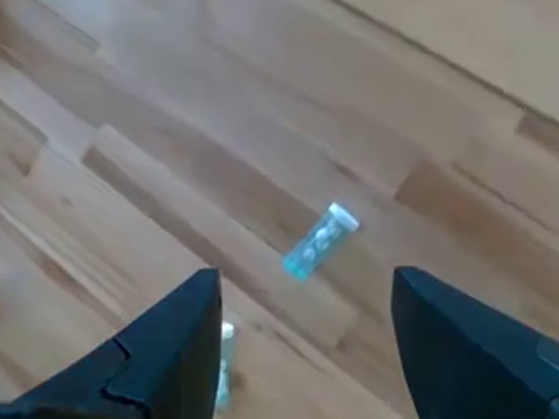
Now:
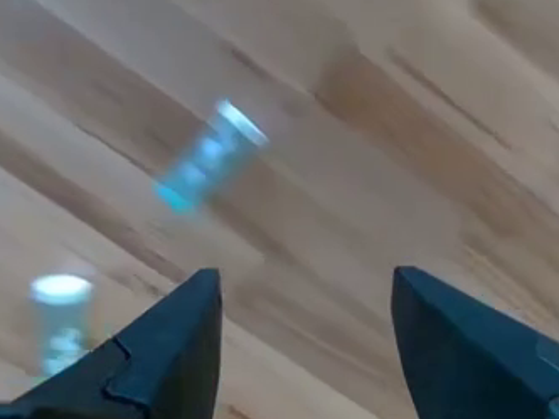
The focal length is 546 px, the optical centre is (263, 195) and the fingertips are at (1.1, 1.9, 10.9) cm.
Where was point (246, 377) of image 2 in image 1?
[344, 410]
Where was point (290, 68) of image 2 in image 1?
[379, 176]
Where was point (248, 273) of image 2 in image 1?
[346, 325]
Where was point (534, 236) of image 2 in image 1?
out of view
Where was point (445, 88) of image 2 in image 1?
[498, 187]
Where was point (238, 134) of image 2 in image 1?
[337, 222]
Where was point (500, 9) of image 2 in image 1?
[536, 125]
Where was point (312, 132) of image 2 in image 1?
[396, 222]
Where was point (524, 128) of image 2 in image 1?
out of view
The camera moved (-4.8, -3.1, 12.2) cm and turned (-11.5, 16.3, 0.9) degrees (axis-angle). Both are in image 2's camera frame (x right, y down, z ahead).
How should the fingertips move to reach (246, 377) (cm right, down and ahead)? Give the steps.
Same point in image 1: (344, 410)
Lens distortion: small
Without the rotation = (344, 410) rotated by (11.5, -16.3, -0.9) degrees = (189, 290)
Disparity in y = 290 - 377 = -87 px
Pixels from centre = 290 - 195 = 95 px
Depth = (focal length × move down - pixels from centre × move ahead) / disparity = (546 × (-3.1) - 95 × 12.2) / (-87) = (-1692.6 - 1159) / (-87) = -2851.6 / (-87) = 32.8 cm
Right of the camera = (x - centre x) × depth / focal length = (246 - 263) × 32.8 / 546 = -1.0 cm
Down from the camera = (y - centre y) × depth / focal length = (377 - 195) × 32.8 / 546 = 10.9 cm
Offset = (right, down, depth) - fingertips = (-1.0, 10.9, 32.8) - (1.1, 1.9, 10.9) = (-2.1, 9.0, 21.9) cm
Between the fingers? no
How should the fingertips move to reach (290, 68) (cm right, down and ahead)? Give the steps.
Same point in image 1: (379, 176)
Lens distortion: small
Without the rotation = (379, 176) rotated by (11.5, -16.3, -0.9) degrees = (221, 64)
Disparity in x = 221 - 290 = -69 px
Pixels from centre = 221 - 263 = -42 px
Depth = (focal length × move right - pixels from centre × move ahead) / disparity = (546 × (-4.8) - (-42) × 12.2) / (-69) = (-2620.8 - (-512.4)) / (-69) = -2108.4 / (-69) = 30.6 cm
Right of the camera = (x - centre x) × depth / focal length = (290 - 263) × 30.6 / 546 = 1.5 cm
Down from the camera = (y - centre y) × depth / focal length = (68 - 195) × 30.6 / 546 = -7.1 cm
Offset = (right, down, depth) - fingertips = (1.5, -7.1, 30.6) - (1.1, 1.9, 10.9) = (0.4, -9.0, 19.7) cm
Between the fingers? no
